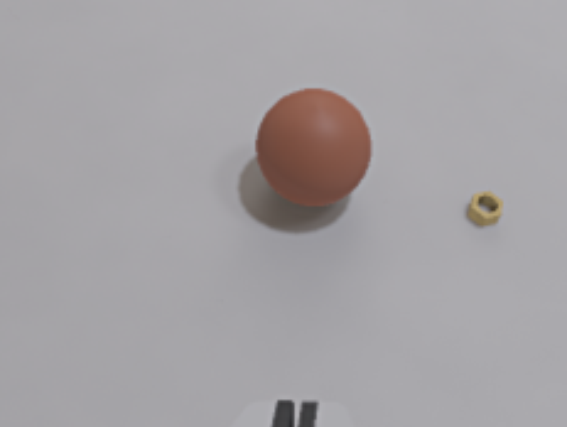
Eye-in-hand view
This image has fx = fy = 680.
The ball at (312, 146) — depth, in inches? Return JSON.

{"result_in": 9.8}

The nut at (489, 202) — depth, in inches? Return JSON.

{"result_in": 11.2}

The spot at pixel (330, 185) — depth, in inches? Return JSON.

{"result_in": 10.0}

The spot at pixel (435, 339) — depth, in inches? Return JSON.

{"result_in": 9.9}

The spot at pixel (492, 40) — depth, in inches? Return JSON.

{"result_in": 13.8}

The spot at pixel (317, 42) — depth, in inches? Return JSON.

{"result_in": 13.4}

